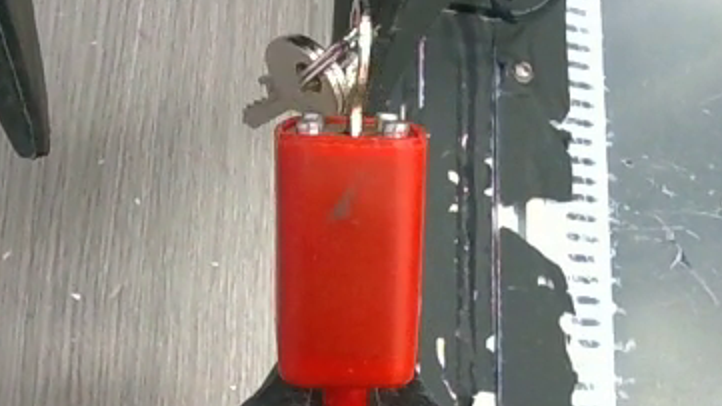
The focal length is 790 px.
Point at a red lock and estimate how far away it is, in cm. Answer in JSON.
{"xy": [353, 191], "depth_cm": 8.9}
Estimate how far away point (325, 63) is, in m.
0.108
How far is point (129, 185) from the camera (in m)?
0.350
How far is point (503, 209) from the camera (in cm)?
40.2
